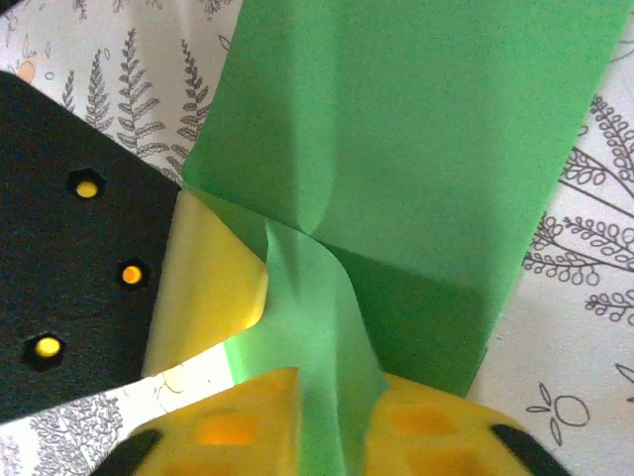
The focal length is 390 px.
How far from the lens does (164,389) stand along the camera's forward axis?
123 mm

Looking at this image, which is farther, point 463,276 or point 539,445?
point 463,276

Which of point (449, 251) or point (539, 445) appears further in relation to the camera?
point (449, 251)

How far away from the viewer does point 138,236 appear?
0.227 ft

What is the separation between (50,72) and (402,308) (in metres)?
0.178

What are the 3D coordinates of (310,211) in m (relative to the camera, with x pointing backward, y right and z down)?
(-0.101, -0.002, -0.007)

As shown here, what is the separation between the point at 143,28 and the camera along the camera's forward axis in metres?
0.138

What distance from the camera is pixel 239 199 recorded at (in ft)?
0.370

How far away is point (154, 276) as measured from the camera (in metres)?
0.070

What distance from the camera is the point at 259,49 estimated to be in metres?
0.113

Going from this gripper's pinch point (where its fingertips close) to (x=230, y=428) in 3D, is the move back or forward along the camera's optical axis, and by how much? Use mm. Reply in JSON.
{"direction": "back", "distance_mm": 22}

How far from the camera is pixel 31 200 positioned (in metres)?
0.061

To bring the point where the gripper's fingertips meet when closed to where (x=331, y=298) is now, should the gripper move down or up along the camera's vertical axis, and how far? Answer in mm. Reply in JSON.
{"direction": "up", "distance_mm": 20}

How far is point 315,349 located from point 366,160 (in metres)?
0.049

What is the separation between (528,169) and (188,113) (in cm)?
10.0

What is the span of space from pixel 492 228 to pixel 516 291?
0.014 meters

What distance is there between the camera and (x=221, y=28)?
12.0 cm

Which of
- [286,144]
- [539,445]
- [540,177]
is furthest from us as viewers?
[286,144]

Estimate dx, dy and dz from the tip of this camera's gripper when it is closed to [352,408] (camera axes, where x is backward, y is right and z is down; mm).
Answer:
(8, 6, 2)

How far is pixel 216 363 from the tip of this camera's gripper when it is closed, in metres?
0.037

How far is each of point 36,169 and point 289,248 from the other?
2.25 inches

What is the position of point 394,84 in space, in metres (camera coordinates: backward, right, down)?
(-0.093, 0.018, -0.037)

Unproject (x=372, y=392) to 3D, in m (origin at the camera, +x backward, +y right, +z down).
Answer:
(-0.076, 0.010, 0.030)

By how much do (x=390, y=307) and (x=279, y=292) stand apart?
3.0 cm

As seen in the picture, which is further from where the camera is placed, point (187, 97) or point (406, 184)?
point (187, 97)

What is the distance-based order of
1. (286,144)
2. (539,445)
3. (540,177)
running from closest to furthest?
(539,445) → (540,177) → (286,144)

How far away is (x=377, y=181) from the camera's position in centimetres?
9.3
